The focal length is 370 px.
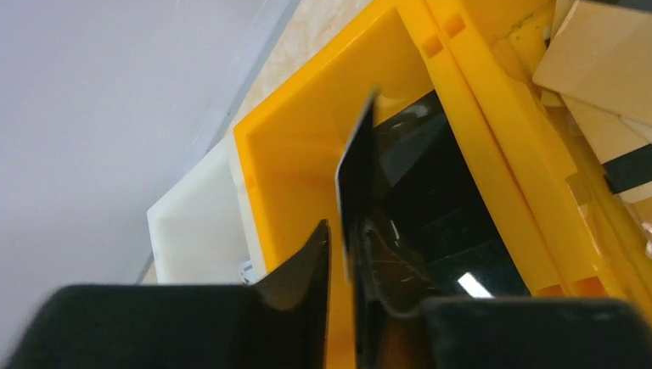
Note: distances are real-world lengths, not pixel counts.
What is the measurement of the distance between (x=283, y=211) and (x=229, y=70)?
0.199 m

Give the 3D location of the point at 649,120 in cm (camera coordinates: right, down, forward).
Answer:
(11.7, -2.3, 12.5)

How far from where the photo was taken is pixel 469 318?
0.107ft

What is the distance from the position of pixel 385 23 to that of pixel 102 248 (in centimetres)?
42.9

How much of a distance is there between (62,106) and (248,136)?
19.4 centimetres

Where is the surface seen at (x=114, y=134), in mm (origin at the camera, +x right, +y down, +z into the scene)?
(-187, -44, 331)

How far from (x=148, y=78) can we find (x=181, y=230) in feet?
0.436

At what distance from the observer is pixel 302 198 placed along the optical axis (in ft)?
0.671

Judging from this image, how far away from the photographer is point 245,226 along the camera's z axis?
194 millimetres

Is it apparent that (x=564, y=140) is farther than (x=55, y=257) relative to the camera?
No

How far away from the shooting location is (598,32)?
13.5cm

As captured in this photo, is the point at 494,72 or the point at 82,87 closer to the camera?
the point at 494,72

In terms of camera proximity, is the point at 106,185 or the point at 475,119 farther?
the point at 106,185

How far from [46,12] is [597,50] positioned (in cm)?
31.0

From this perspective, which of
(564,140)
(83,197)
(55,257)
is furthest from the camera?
(55,257)

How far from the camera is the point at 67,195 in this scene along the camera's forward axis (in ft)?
1.170

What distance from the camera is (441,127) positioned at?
19.2 cm

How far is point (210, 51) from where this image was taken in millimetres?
315

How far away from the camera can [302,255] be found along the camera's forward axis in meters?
0.105

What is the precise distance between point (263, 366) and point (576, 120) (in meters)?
0.155

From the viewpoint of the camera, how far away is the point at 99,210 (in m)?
0.391

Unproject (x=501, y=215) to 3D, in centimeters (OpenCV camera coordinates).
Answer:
(5.2, 0.9, 10.6)

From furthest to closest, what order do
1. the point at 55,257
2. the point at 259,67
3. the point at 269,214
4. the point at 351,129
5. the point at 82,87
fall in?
the point at 55,257, the point at 259,67, the point at 82,87, the point at 351,129, the point at 269,214
